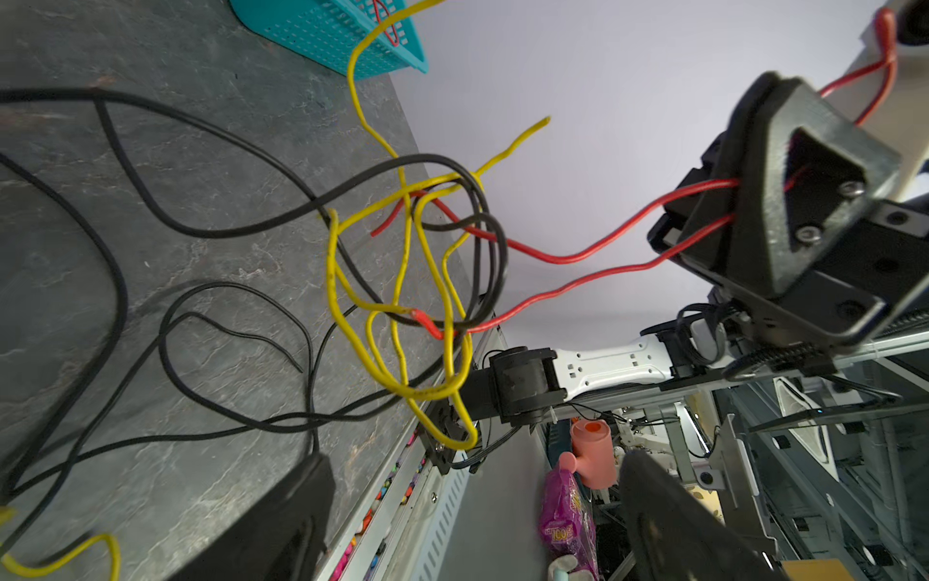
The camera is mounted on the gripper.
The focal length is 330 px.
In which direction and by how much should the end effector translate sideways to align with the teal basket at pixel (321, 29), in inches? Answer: 5.8 inches to the left.
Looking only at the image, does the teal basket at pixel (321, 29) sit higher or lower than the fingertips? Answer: Higher.
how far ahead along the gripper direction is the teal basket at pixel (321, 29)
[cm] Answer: 34.5 centimetres.
